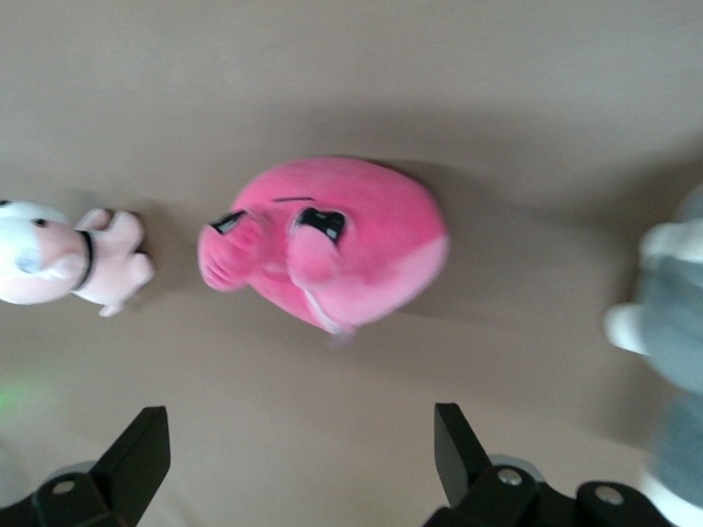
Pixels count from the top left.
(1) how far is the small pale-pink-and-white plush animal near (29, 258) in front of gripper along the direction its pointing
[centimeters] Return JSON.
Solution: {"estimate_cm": 29.6}
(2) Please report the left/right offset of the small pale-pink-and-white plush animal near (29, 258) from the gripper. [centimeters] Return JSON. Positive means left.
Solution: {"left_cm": 29.2}
